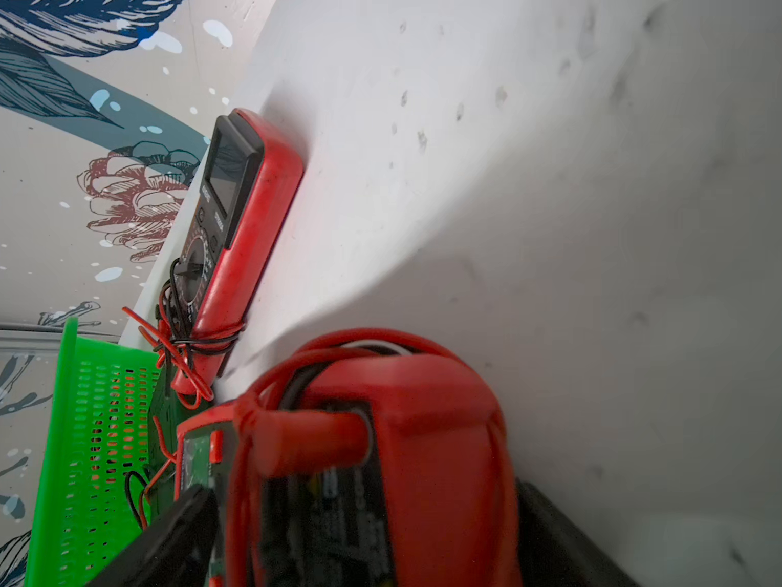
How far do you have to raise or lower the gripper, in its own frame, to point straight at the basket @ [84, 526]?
Down by 6.8 inches.
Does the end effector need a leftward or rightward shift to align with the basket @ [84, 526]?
Left.
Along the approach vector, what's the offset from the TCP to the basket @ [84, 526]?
~4.0 inches.
